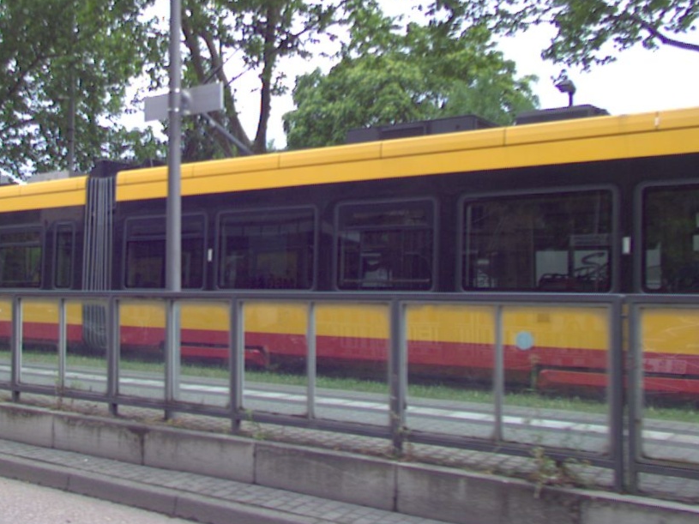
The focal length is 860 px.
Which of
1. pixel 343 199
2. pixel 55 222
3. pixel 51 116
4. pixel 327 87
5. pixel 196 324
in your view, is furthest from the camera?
pixel 327 87

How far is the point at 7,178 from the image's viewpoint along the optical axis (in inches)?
667

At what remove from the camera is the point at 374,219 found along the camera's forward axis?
11.9m

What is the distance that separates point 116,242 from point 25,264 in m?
5.89

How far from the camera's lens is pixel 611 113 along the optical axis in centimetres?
1044

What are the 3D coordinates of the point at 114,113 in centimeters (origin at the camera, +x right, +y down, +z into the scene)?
(-965, -599, 3425)

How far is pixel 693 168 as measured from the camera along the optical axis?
10042 millimetres

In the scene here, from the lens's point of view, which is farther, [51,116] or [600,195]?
[51,116]

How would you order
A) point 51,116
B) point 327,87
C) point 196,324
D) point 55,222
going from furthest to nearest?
1. point 327,87
2. point 51,116
3. point 55,222
4. point 196,324

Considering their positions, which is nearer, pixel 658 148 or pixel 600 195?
pixel 658 148

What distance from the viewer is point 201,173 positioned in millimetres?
13365

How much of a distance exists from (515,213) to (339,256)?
287cm

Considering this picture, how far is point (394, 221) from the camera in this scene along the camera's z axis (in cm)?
1181

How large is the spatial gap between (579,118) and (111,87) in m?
31.3

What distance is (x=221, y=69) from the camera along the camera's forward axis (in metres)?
6.21

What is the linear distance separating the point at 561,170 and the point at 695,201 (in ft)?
8.56

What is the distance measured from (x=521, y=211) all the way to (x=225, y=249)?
14.4 feet

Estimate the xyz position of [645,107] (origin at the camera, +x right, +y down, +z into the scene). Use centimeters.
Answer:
(317, -166, 1025)

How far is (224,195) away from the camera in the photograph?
13.1m

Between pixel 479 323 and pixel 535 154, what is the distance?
209 centimetres

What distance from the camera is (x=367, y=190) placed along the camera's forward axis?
38.7ft

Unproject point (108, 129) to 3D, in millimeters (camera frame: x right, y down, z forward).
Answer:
(-9845, -5326, 34028)

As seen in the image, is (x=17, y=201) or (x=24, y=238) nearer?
(x=17, y=201)
